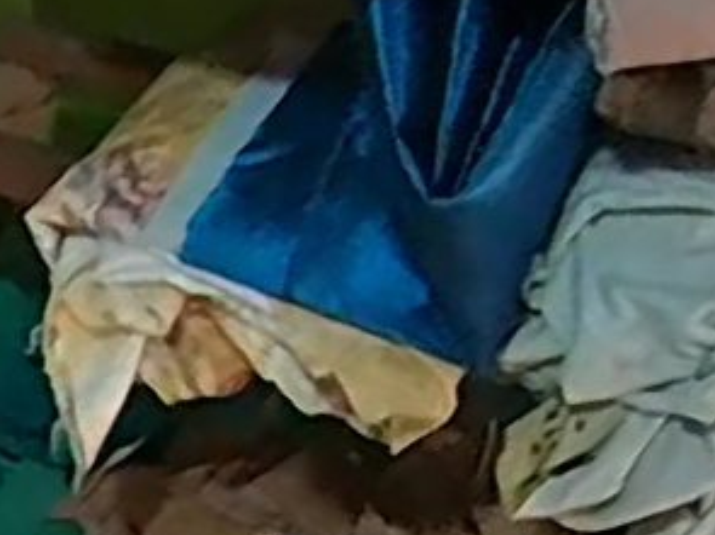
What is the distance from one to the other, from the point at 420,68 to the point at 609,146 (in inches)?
5.02

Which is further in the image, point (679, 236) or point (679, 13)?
point (679, 236)

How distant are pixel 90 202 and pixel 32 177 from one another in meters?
0.14

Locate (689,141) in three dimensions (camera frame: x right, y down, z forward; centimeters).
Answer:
(16.8, -6.4, 73.8)

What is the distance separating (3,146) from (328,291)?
0.883 feet

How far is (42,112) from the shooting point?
104.1 centimetres

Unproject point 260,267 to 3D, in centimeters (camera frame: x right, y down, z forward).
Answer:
(-5.0, 0.0, 75.7)

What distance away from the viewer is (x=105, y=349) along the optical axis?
0.79 metres

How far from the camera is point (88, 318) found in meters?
0.79

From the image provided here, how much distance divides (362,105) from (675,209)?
6.72 inches

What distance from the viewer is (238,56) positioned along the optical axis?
1027mm

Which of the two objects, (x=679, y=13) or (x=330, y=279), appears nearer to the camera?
(x=679, y=13)

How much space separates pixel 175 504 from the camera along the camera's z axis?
96.5cm

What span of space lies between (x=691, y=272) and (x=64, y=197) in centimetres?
33.2

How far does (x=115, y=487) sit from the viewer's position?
0.97 meters

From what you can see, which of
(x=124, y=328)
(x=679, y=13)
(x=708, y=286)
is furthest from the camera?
(x=124, y=328)

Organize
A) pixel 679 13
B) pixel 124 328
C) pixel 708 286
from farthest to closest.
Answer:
pixel 124 328
pixel 708 286
pixel 679 13

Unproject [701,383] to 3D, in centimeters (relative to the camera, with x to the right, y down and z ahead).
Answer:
(16.5, 5.6, 70.1)

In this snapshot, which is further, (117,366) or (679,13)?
(117,366)

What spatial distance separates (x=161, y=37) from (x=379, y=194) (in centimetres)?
43.6

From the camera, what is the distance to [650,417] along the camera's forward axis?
2.355ft

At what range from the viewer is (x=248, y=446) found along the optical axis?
1.05 metres

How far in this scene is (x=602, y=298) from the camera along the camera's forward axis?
72.0 centimetres
